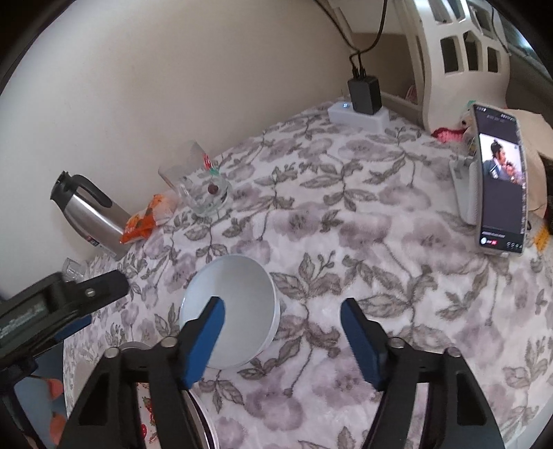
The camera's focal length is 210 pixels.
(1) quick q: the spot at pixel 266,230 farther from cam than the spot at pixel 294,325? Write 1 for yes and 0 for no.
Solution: 1
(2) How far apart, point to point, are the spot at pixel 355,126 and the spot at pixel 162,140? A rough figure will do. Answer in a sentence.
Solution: Measured in 3D, the distance from the spot at pixel 355,126 to the spot at pixel 162,140 is 435mm.
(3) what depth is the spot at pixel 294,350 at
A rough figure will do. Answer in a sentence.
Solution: The z-distance from the camera to the spot at pixel 294,350 is 190mm.
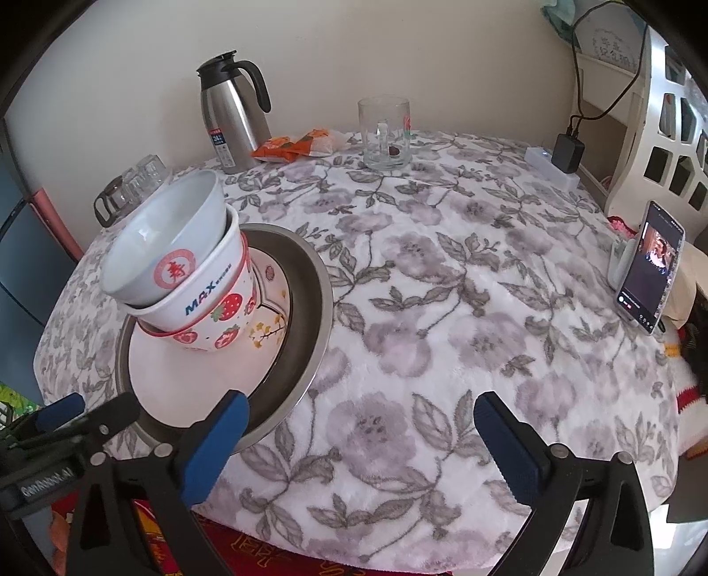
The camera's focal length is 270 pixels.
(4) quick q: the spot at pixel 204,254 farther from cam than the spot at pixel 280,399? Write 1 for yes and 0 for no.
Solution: 0
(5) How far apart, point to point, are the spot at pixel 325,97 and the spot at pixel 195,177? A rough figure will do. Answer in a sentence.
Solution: Measured in 3D, the distance from the spot at pixel 325,97 to the spot at pixel 195,177 is 484mm.
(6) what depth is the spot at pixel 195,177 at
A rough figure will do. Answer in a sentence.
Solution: The z-distance from the camera to the spot at pixel 195,177 is 165mm.
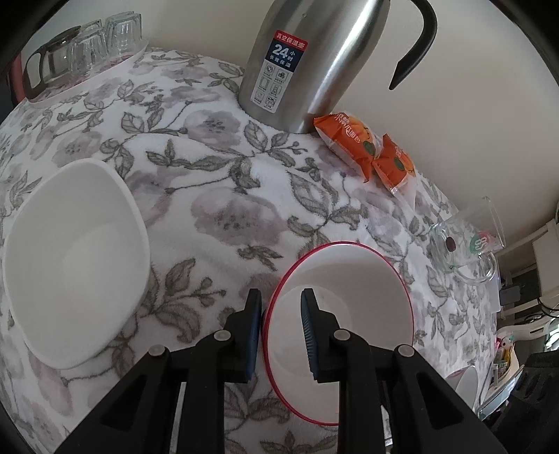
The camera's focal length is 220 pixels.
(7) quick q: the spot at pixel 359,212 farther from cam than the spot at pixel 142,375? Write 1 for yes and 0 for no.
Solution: 1
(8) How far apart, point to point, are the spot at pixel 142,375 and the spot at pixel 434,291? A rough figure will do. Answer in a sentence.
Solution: Measured in 3D, the distance from the spot at pixel 142,375 to the spot at pixel 434,291 is 316mm.
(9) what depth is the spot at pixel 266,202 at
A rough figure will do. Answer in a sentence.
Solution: The z-distance from the camera to the spot at pixel 266,202 is 188mm.
